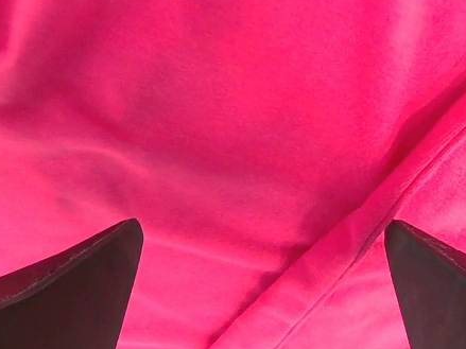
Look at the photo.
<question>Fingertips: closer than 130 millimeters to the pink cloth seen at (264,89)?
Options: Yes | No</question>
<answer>Yes</answer>
